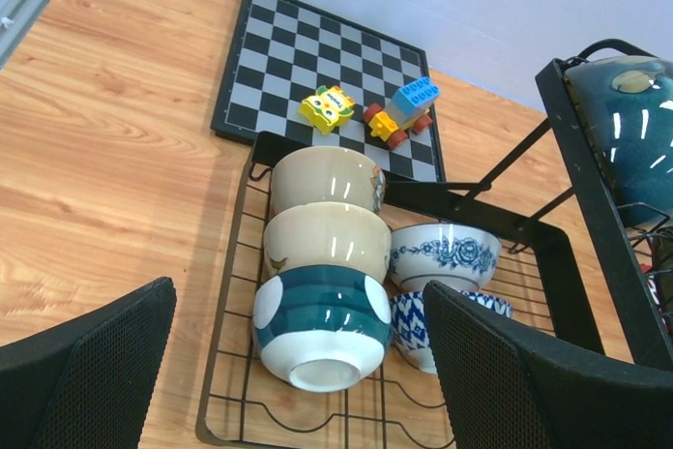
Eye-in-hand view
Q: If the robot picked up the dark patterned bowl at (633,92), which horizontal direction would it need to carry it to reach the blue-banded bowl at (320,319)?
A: Left.
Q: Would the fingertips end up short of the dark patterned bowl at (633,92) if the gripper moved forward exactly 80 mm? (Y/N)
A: Y.
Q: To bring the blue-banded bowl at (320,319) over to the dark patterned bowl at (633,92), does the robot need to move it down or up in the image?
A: Up.
